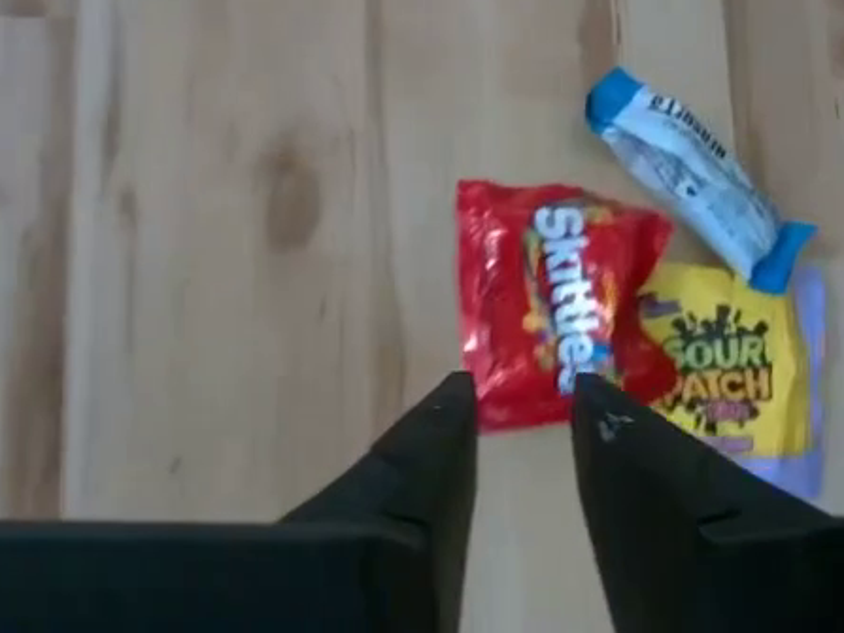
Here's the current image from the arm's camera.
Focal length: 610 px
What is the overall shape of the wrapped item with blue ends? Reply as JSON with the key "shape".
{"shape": "long and narrow, like a bar"}

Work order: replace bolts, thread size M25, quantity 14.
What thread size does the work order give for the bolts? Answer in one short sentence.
The work order gives a thread size of M25.

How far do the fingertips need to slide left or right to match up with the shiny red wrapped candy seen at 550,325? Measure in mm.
13 to the right

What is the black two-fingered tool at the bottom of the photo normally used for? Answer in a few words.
Gripping and picking up objects

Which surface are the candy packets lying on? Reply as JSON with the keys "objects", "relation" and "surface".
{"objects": "candy packets", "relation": "on", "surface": "light wooden surface"}

